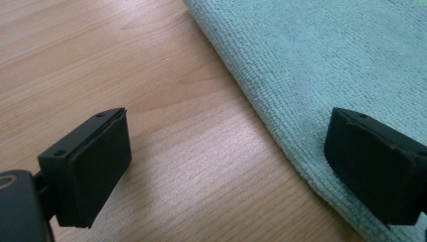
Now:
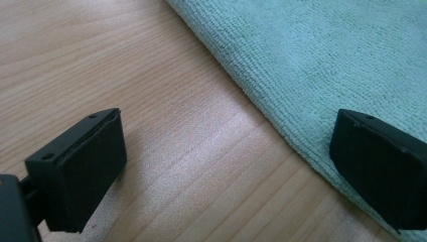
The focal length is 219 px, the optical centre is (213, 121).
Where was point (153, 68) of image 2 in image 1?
[230, 180]
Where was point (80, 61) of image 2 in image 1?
[142, 164]
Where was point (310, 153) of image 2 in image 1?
moved
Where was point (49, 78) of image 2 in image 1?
hidden
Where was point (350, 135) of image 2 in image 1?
on the gripper
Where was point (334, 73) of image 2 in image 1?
out of view
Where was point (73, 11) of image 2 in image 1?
[132, 93]
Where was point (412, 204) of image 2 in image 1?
on the gripper
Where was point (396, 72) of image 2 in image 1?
out of view
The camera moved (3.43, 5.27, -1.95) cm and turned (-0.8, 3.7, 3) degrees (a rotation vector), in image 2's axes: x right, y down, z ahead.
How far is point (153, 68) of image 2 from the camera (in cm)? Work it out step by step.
Same point in image 1: (230, 180)
Lens distortion: small
Without the rotation = (230, 180) rotated by (0.8, -3.7, -3) degrees = (219, 176)
Parallax in y = 176 − 68 = 108 px
Pixels from centre = 176 − 121 = 55 px
Depth = (focal length × move down − pixels from centre × move ahead) ÷ parallax = (219 × 5.27 − 55 × (-1.95)) ÷ 108 = (1154.13 − (-107.25)) ÷ 108 = 1261.38 ÷ 108 = 11.7 cm
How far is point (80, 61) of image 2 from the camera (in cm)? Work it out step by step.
Same point in image 1: (142, 164)
Lens distortion: small
Without the rotation = (142, 164) rotated by (0.8, -3.7, -3) degrees = (129, 166)
Parallax in y = 166 − 61 = 105 px
Pixels from centre = 166 − 121 = 45 px
Depth = (focal length × move down − pixels from centre × move ahead) ÷ parallax = (219 × 5.27 − 45 × (-1.95)) ÷ 105 = (1154.13 − (-87.75)) ÷ 105 = 1241.88 ÷ 105 = 11.8 cm
